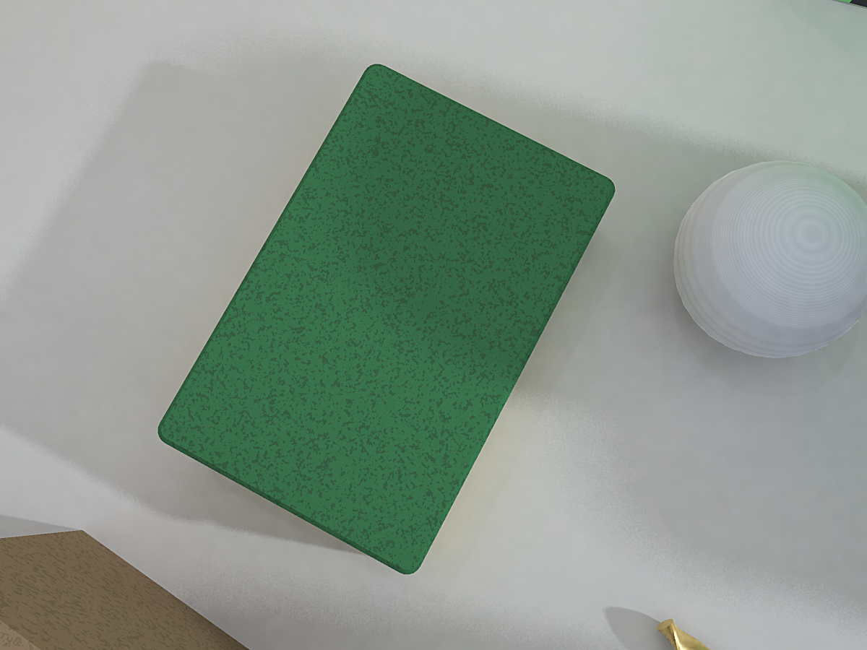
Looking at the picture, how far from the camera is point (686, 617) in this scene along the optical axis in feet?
0.708

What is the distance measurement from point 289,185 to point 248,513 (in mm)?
79

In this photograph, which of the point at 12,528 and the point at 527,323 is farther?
the point at 12,528

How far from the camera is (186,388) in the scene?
0.640 ft

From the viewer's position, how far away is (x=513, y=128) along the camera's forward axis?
0.236 metres

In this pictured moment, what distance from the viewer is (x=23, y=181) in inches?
9.23

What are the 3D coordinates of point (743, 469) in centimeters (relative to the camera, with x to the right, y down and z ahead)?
(7.2, 3.4, 22.2)

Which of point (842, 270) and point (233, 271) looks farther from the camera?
point (233, 271)

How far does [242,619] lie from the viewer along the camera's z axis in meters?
0.216

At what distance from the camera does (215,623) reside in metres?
0.216

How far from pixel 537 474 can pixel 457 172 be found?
0.237 ft

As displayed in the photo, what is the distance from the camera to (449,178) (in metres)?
0.203

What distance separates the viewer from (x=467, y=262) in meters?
0.199

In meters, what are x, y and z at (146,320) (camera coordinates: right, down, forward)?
(-0.069, -0.001, 0.228)

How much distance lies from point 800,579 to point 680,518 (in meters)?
0.030

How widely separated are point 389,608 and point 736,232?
11.2 cm
